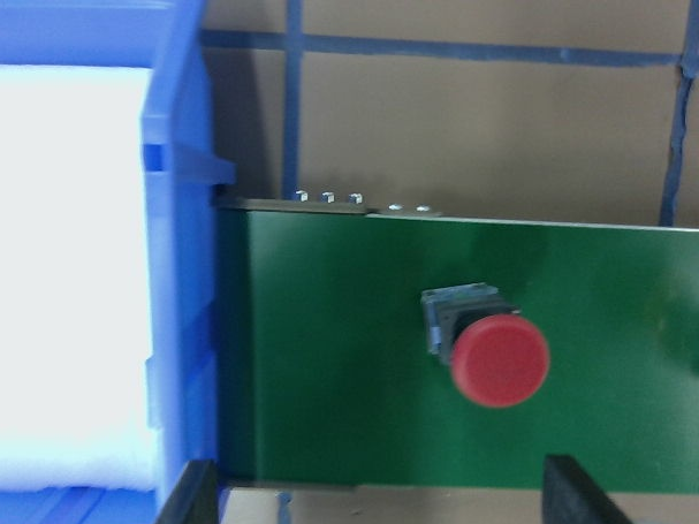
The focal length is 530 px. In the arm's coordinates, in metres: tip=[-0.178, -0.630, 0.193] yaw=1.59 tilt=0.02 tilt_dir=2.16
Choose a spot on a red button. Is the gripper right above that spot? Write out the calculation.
Red button: pixel (500, 357)
Where the gripper would land: (355, 362)
Gap right in the picture ~ 0.059 m
Gap up in the picture ~ 0.016 m
Picture right, in the arm's axes = (cos(yaw), sin(yaw)) = (cos(1.59), sin(1.59)) = (-0.019, 1.000)
Picture up, in the arm's axes = (-sin(yaw), cos(yaw)) = (-1.000, -0.019)
Move = gap right * picture right + gap up * picture up = 0.059 * (-0.019, 1.000) + 0.016 * (-1.000, -0.019) = (-0.017, 0.059) m
New position = tip + move = (-0.178, -0.630) + (-0.017, 0.059) = (-0.195, -0.571) m
Distance to move = sqrt((-0.017)**2 + 0.059**2) = 0.061 m
Lined up (within 0.02 m)? 0.061 >= 0.02, so no
